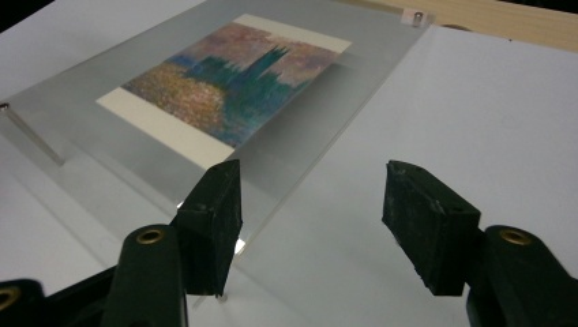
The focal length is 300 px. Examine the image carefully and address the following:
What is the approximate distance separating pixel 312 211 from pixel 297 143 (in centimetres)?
6.3

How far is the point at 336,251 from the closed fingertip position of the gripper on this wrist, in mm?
105

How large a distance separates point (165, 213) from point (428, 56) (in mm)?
274

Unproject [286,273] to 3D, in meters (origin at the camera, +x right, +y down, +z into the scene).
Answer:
(-0.001, 0.073, 0.197)

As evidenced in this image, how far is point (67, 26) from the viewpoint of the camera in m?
0.422

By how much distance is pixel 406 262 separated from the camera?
19.0cm

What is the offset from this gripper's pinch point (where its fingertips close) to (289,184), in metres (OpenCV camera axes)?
(-0.008, 0.010, 0.120)

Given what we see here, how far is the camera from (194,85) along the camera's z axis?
237mm

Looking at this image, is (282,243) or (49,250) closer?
(282,243)

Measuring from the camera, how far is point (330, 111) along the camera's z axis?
10.45 inches

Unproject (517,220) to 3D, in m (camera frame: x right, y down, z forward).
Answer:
(0.150, 0.037, 0.192)

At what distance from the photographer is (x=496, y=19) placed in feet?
1.066

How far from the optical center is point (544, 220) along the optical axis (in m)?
0.190

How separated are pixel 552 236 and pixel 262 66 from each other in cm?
23.6

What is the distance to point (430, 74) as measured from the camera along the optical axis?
0.881ft

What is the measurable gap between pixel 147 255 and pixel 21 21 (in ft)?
1.941

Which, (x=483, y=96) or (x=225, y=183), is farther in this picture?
(x=483, y=96)

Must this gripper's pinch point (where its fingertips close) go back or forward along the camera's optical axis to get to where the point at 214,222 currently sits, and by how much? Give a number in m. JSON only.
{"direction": "back", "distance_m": 0.041}

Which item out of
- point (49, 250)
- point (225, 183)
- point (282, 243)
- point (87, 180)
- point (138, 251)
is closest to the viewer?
point (138, 251)

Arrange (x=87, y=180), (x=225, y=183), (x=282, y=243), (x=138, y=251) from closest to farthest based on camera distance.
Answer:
(x=138, y=251), (x=225, y=183), (x=282, y=243), (x=87, y=180)

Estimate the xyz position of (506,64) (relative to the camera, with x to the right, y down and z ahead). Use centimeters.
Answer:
(19.3, -8.7, 26.0)

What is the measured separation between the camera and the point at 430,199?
0.075 metres

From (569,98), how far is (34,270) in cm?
43.7

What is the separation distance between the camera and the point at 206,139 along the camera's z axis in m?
0.196

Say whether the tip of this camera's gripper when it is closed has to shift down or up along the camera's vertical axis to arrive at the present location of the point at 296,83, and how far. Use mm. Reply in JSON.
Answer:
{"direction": "up", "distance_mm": 68}

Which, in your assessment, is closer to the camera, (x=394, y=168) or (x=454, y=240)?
(x=454, y=240)

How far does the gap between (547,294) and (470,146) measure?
7.88 inches
